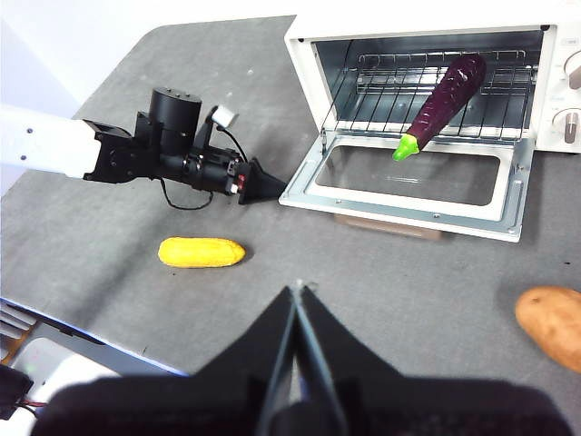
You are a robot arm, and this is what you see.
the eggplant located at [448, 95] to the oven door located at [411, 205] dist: 5.3 in
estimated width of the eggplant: 1.5 in
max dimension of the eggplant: 5.8 in
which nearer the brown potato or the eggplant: the brown potato
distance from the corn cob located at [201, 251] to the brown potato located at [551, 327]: 16.3 in
